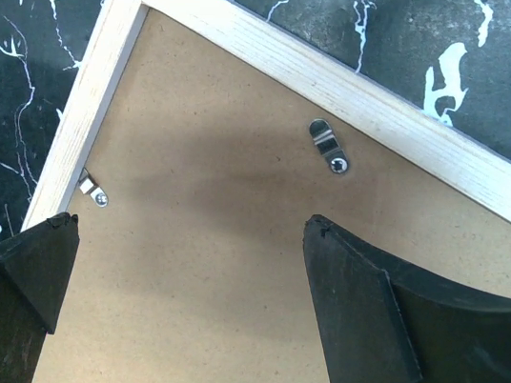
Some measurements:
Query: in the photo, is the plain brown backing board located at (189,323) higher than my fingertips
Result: No.
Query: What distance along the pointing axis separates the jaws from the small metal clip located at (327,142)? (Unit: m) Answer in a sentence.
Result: Looking down the gripper's axis, the fingertips are behind the small metal clip located at (327,142) by 0.027 meters.
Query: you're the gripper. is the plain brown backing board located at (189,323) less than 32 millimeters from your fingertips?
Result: No.
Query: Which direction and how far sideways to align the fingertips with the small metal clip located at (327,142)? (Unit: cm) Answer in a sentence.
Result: Relative to the jaws, the side-to-side position of the small metal clip located at (327,142) is 5.3 centimeters to the right.
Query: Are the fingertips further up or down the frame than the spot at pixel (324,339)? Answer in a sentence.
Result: In the frame, the fingertips appear further up.
